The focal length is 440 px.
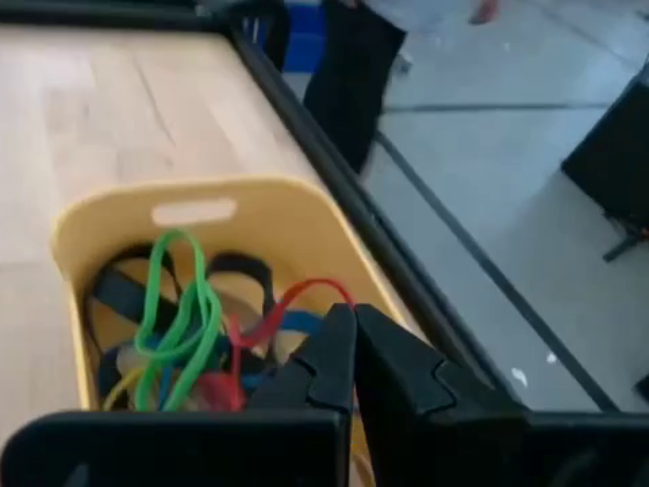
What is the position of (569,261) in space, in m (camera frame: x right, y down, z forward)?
(1.028, 0.077, 1.869)

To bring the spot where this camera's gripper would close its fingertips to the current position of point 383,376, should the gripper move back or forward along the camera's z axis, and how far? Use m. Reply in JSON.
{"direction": "back", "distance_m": 0.033}

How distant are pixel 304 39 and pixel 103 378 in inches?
90.28

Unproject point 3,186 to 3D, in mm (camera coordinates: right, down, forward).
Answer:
(-222, -40, 293)

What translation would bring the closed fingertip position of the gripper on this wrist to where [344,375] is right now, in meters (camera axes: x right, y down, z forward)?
(-0.003, 0.001, -0.041)

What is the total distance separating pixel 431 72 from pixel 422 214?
143.4 centimetres

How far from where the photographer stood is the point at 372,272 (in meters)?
0.224

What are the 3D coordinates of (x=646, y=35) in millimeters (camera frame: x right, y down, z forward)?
(3548, -2287, 4945)

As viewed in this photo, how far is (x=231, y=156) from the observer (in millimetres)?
382

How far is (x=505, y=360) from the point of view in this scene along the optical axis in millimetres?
1423

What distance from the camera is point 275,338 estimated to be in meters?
0.254

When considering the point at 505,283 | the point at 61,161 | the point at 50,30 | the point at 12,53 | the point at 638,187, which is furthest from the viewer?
the point at 638,187

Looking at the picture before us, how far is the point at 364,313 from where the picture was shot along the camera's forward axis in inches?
3.92

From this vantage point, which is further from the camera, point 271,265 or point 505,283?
point 505,283

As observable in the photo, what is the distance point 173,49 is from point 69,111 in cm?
16.3

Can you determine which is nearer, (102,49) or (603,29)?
(102,49)

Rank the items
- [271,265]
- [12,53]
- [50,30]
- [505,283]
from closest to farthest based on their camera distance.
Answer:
[271,265] → [12,53] → [50,30] → [505,283]

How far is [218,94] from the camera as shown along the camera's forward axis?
44.3 cm

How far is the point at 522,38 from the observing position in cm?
381.7

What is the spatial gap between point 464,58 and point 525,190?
144.0 centimetres

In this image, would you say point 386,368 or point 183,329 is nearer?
point 386,368

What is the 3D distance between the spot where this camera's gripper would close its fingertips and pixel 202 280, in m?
0.127

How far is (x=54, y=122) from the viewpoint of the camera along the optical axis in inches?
13.76

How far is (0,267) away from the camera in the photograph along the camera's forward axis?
25.3 centimetres

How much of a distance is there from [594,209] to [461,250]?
3.138 feet

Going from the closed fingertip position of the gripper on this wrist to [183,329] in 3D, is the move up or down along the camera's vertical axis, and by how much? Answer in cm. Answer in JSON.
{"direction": "down", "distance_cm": 2.1}

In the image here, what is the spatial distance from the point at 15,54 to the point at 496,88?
3.006 meters
